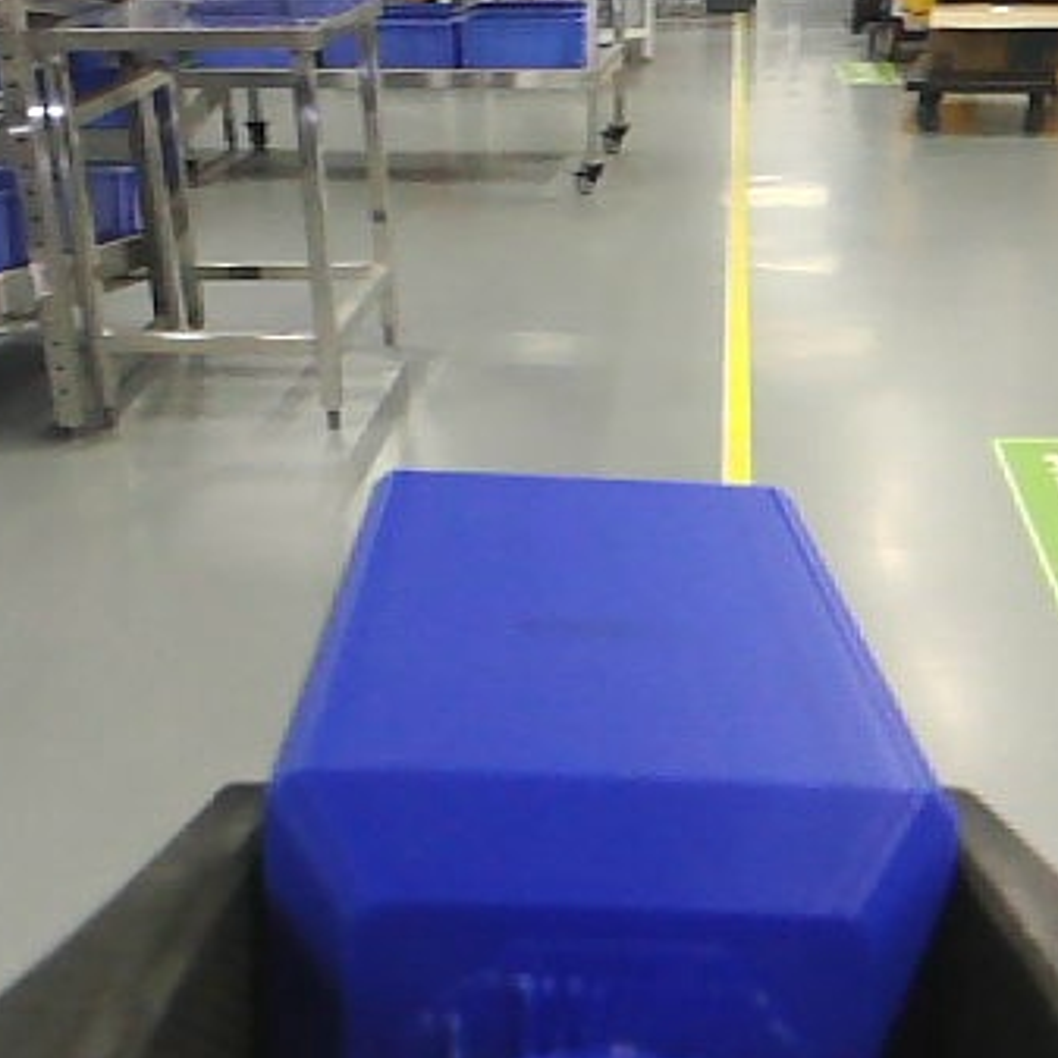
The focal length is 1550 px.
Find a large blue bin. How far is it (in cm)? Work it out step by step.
Location: (610, 814)
Opposite edges: (268, 894), (943, 894)
Size in pixels = 943 - 268 = 675 px
True size: about 4.5 cm
Depth = focal length * true size / size in pixels = 1550 * 4.5 / 675 = 10.3 cm
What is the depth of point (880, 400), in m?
3.237
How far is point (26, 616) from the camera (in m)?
2.391
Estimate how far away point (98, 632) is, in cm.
234.2
